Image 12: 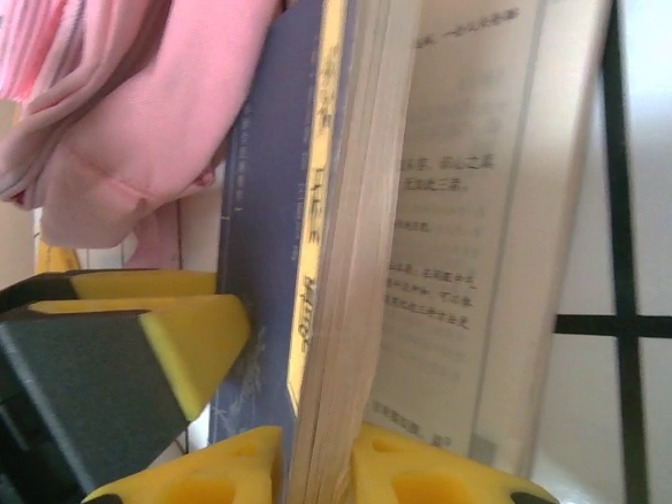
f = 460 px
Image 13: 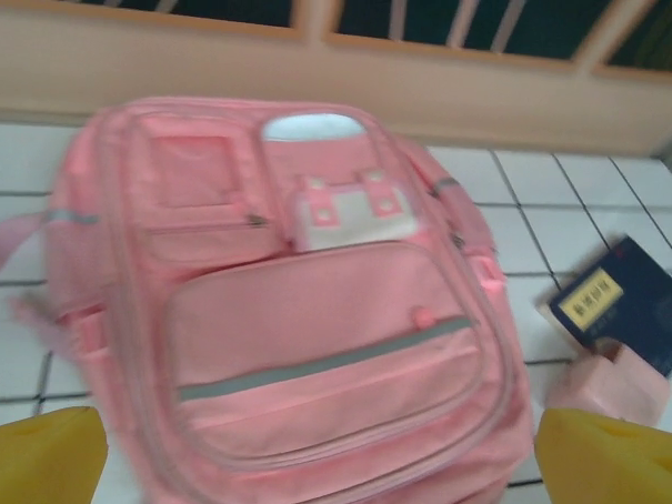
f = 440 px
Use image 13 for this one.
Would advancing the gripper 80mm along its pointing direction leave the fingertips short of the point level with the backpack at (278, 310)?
yes
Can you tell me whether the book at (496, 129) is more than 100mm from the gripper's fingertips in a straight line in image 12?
no
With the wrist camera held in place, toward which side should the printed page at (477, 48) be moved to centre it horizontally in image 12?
left
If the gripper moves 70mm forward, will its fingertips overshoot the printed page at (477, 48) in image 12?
yes
